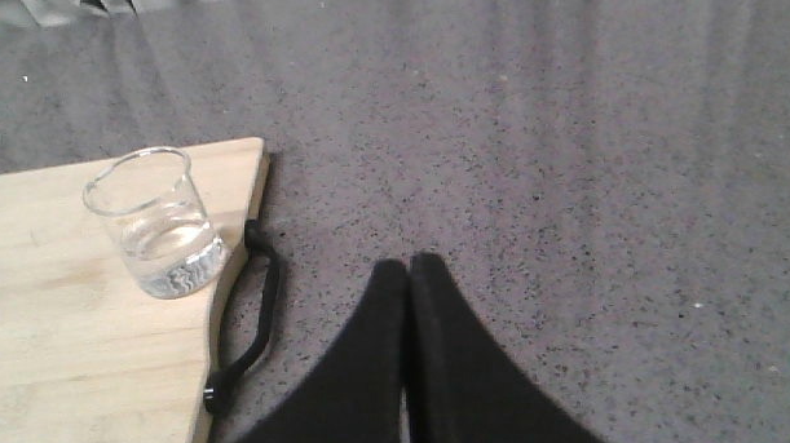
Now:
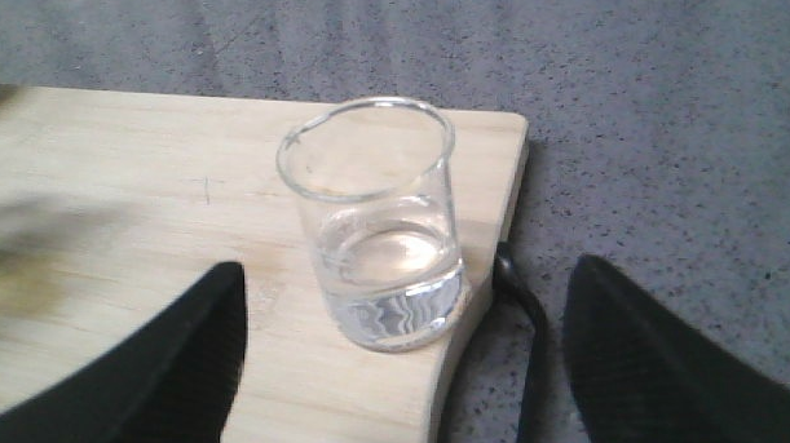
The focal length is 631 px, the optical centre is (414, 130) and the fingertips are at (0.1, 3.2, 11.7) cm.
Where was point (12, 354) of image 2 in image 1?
out of view
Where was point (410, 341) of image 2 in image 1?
[193, 287]
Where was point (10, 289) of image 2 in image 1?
out of view
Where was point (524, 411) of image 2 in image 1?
[264, 305]
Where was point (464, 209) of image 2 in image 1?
[223, 205]
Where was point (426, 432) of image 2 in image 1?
[207, 327]
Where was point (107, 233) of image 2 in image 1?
out of view
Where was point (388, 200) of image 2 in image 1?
[159, 207]
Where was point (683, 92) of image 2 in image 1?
[370, 100]
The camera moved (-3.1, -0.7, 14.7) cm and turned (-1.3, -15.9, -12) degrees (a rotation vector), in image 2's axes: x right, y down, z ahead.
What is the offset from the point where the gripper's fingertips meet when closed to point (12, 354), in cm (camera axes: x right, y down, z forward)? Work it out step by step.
In image 1: out of view, so can't triangulate
Estimated depth ≈ 19.9 cm
Right of the camera = (x - centre x) × depth / focal length = (12 - 414) × 19.9 / 631 = -12.7 cm
Down from the camera = (y - centre y) × depth / focal length = (354 - 130) × 19.9 / 631 = 7.1 cm
From the fingertips = (right, down, depth) - fingertips = (-12.7, 7.1, 19.9) - (0.1, 3.2, 11.7) = (-12.8, 3.9, 8.2) cm
Between the fingers? no
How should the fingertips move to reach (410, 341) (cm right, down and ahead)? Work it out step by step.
In image 1: (193, 287)
Lens distortion: small
Without the rotation = (193, 287) rotated by (1.3, 15.9, 12) degrees = (352, 234)
Shift in y = 234 - 341 = -107 px
Pixels from centre = 234 - 130 = 104 px
Depth = (focal length × move down - pixels from centre × move ahead) / shift = (631 × (-0.7) - 104 × 14.7) / (-107) = (-441.7 - 1528.8) / (-107) = -1970.5 / (-107) = 18.4 cm
Right of the camera = (x - centre x) × depth / focal length = (410 - 414) × 18.4 / 631 = -0.1 cm
Down from the camera = (y - centre y) × depth / focal length = (341 - 130) × 18.4 / 631 = 6.2 cm
From the fingertips = (right, down, depth) - fingertips = (-0.1, 6.2, 18.4) - (0.1, 3.2, 11.7) = (-0.2, 3.0, 6.7) cm
Between the fingers? no
